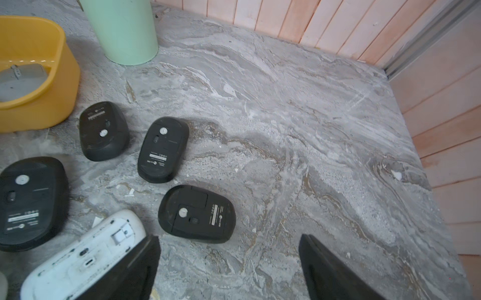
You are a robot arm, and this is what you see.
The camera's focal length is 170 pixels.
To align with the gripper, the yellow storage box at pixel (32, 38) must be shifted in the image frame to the right.
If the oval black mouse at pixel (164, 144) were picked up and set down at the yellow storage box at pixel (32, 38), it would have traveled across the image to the left.
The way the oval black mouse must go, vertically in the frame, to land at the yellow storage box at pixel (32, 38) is up.
